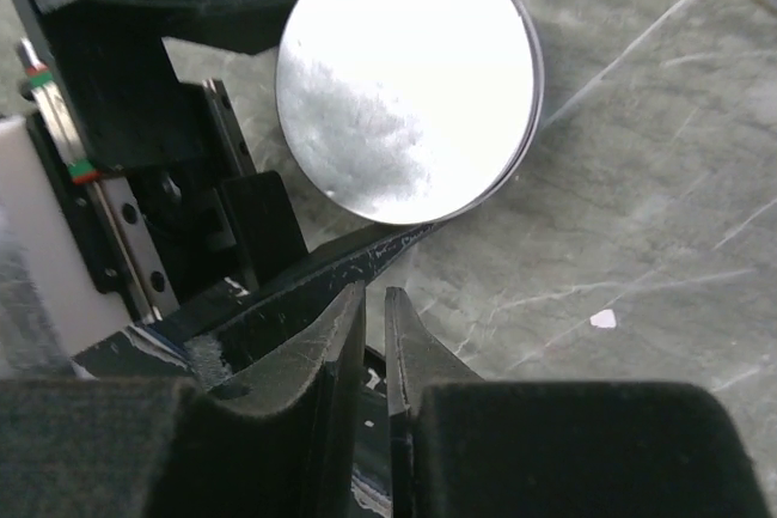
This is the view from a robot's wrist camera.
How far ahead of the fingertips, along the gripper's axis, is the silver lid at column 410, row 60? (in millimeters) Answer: ~51 mm
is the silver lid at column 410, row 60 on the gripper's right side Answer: yes
